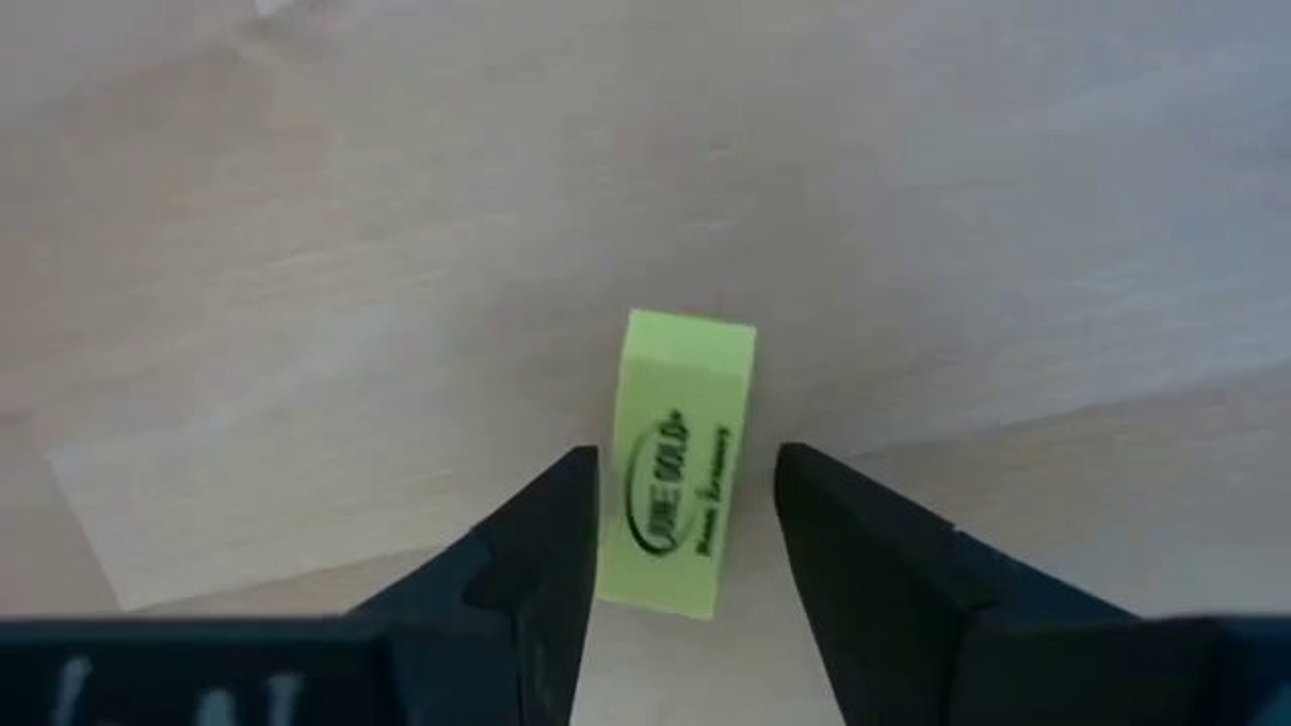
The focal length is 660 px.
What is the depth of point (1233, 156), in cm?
8.8
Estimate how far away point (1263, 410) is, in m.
0.095
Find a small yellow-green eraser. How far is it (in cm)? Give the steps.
Position in the image: (682, 464)
Opposite edges: (649, 608), (694, 318)
Span in the image = √((694 − 649)² + (608 − 318)²) = 293 px
Actual span ≈ 4.9 cm
Depth = focal length × actual span / span in the image = 660 × 4.9 / 293 = 11.0 cm
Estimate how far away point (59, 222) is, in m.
0.113
